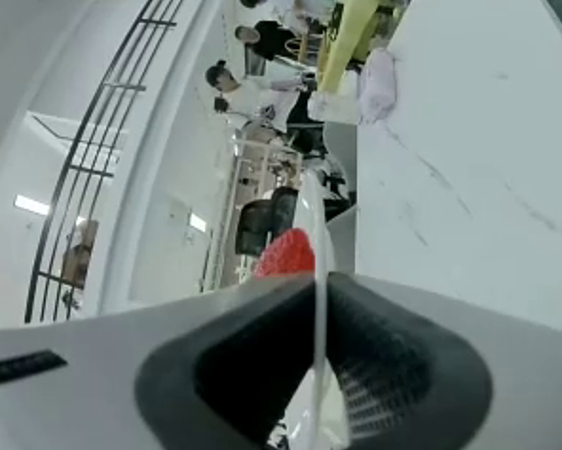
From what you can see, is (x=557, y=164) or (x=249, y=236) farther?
(x=249, y=236)

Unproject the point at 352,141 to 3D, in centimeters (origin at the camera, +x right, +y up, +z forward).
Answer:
(37.8, 43.4, 144.8)

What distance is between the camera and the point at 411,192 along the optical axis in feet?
1.706

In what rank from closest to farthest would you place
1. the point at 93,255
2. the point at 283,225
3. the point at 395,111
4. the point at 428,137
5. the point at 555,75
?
the point at 555,75 → the point at 428,137 → the point at 395,111 → the point at 283,225 → the point at 93,255

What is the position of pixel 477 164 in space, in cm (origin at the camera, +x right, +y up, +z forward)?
(26.0, 6.7, 32.4)

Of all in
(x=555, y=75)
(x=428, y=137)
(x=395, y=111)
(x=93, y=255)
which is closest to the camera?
(x=555, y=75)

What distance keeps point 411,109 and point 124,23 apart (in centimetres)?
551.0

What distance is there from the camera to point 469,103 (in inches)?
12.96

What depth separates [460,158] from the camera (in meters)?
0.362

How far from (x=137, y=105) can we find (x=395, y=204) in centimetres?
417.9

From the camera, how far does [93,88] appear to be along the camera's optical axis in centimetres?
375.0

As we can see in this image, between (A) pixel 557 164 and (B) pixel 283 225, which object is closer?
(A) pixel 557 164

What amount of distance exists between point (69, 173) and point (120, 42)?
2291 mm

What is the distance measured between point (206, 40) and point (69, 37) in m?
2.637

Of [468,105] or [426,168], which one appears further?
[426,168]

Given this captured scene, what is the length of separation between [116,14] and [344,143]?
5260 mm

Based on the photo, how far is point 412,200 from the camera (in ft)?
1.677

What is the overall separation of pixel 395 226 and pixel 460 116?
283 mm

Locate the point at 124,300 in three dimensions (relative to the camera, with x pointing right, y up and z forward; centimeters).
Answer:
(-170.4, -89.3, 314.5)

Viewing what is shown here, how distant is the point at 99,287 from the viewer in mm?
3031

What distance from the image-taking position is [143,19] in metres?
3.860

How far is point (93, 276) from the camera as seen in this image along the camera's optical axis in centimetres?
304.9

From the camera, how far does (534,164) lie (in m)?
0.226
